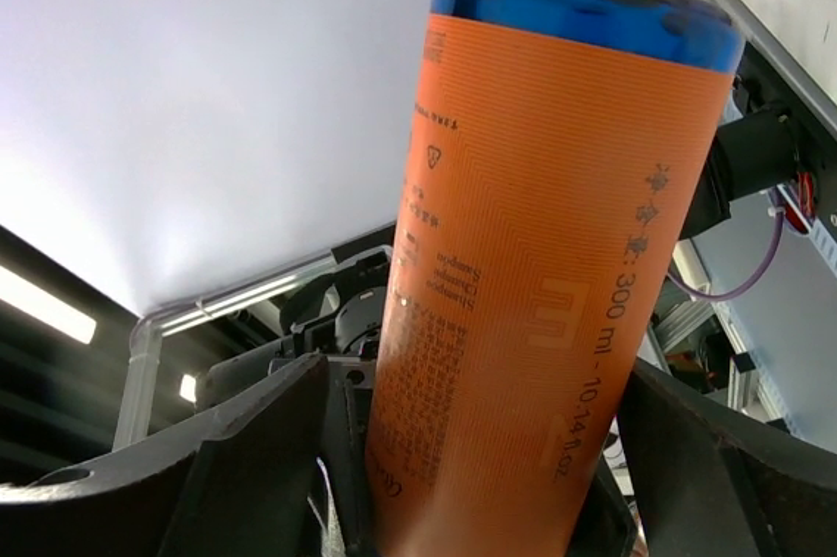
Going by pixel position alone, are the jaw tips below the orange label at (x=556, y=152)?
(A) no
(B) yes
B
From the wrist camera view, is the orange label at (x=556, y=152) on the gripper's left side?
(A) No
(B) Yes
A
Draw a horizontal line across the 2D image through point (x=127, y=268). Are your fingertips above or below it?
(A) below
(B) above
A
